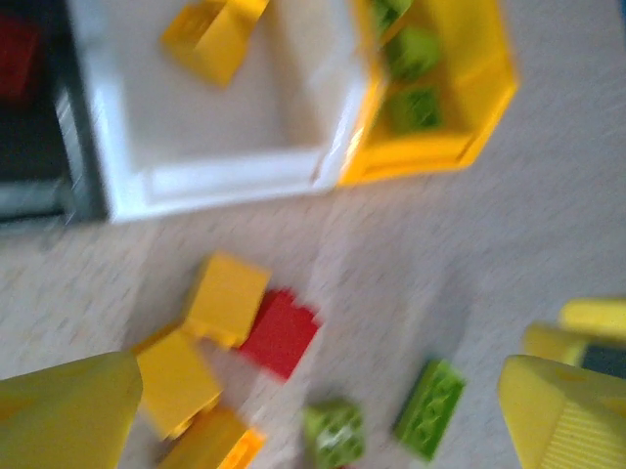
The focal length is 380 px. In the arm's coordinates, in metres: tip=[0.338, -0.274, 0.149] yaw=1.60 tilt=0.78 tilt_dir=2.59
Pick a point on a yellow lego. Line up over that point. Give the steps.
Yellow lego: pixel (227, 295)
Going straight down, the gripper lands at: (215, 333)
Offset right in the image ≈ 0.006 m
Offset up in the image ≈ 0.019 m
Image right, in the arm's axes = (cos(yaw), sin(yaw)) = (cos(1.60), sin(1.60)) = (-0.029, 1.000)
Image up, in the arm's axes = (-sin(yaw), cos(yaw)) = (-1.000, -0.029)
Move = offset right × image right + offset up × image up = 0.006 × (-0.029, 1.000) + 0.019 × (-1.000, -0.029) = (-0.019, 0.005) m
Target = tip + move = (0.338, -0.274) + (-0.019, 0.005) = (0.319, -0.269) m
Length of the move = √((-0.019)² + 0.005²) = 0.01965 m
Lined up already (within 0.02 m)? 0.01965 < 0.02, so yes
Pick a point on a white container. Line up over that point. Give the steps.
White container: pixel (186, 144)
Going straight down, the gripper lands at: (215, 333)
Offset right in the image ≈ -0.015 m
Offset up in the image ≈ 0.104 m
Image right, in the arm's axes = (cos(yaw), sin(yaw)) = (cos(1.60), sin(1.60)) = (-0.029, 1.000)
Image up, in the arm's axes = (-sin(yaw), cos(yaw)) = (-1.000, -0.029)
Move = offset right × image right + offset up × image up = -0.015 × (-0.029, 1.000) + 0.104 × (-1.000, -0.029) = (-0.104, -0.018) m
Target = tip + move = (0.338, -0.274) + (-0.104, -0.018) = (0.234, -0.292) m
Length of the move = √((-0.104)² + (-0.018)²) = 0.106 m
Lined up already (within 0.02 m)? 0.106 ≥ 0.02, so no
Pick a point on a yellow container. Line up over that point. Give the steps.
Yellow container: pixel (474, 78)
Going straight down, the gripper lands at: (215, 333)
Offset right in the image ≈ 0.161 m
Offset up in the image ≈ 0.164 m
Image right, in the arm's axes = (cos(yaw), sin(yaw)) = (cos(1.60), sin(1.60)) = (-0.029, 1.000)
Image up, in the arm's axes = (-sin(yaw), cos(yaw)) = (-1.000, -0.029)
Move = offset right × image right + offset up × image up = 0.161 × (-0.029, 1.000) + 0.164 × (-1.000, -0.029) = (-0.169, 0.156) m
Target = tip + move = (0.338, -0.274) + (-0.169, 0.156) = (0.169, -0.118) m
Length of the move = √((-0.169)² + 0.156²) = 0.230 m
Lined up already (within 0.02 m)? 0.230 ≥ 0.02, so no
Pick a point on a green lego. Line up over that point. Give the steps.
Green lego: pixel (424, 417)
Going straight down, the gripper lands at: (215, 333)
Offset right in the image ≈ 0.149 m
Offset up in the image ≈ -0.064 m
Image right, in the arm's axes = (cos(yaw), sin(yaw)) = (cos(1.60), sin(1.60)) = (-0.029, 1.000)
Image up, in the arm's axes = (-sin(yaw), cos(yaw)) = (-1.000, -0.029)
Move = offset right × image right + offset up × image up = 0.149 × (-0.029, 1.000) + (-0.064) × (-1.000, -0.029) = (0.060, 0.151) m
Target = tip + move = (0.338, -0.274) + (0.060, 0.151) = (0.398, -0.123) m
Length of the move = √(0.060² + 0.151²) = 0.162 m
Lined up already (within 0.02 m)? 0.162 ≥ 0.02, so no
